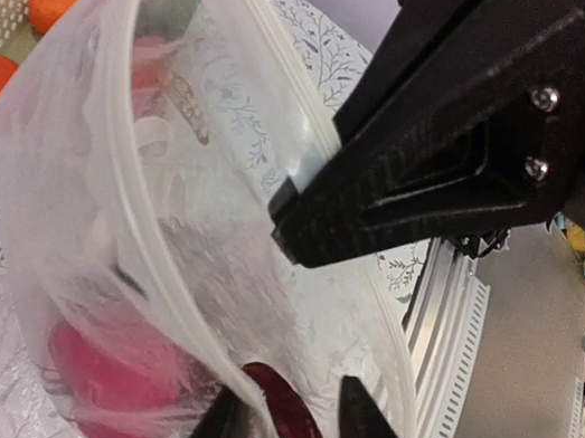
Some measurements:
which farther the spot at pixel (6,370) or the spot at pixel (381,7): the spot at pixel (381,7)
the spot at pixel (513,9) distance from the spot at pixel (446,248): 48 cm
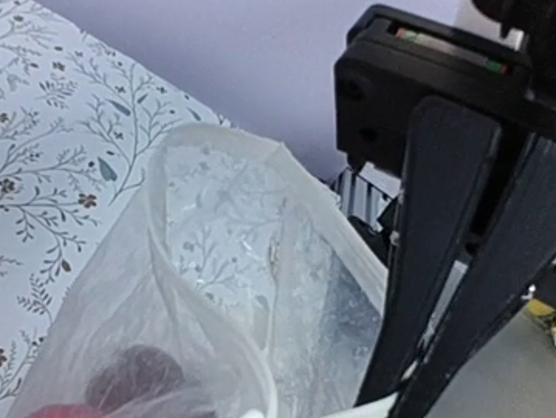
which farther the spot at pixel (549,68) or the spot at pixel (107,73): the spot at pixel (107,73)
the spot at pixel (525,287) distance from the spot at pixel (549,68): 6 cm
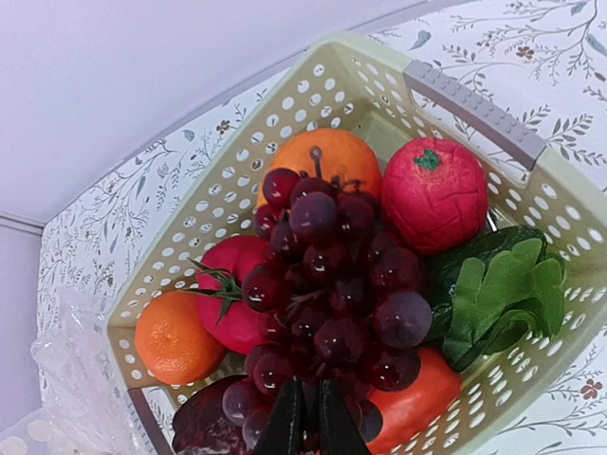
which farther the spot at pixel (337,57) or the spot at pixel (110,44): the spot at pixel (110,44)
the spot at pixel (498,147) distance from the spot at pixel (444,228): 5 cm
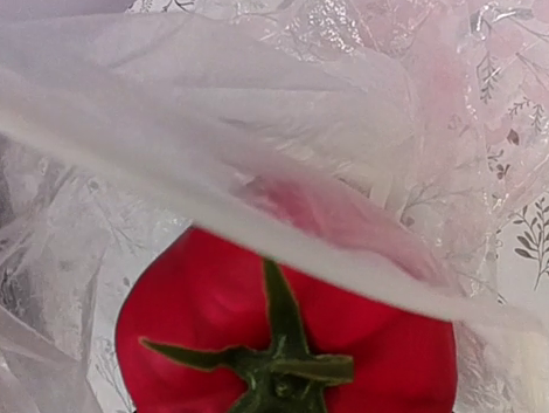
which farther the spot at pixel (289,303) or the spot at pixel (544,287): the spot at pixel (544,287)
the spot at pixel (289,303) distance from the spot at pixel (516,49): 28 cm
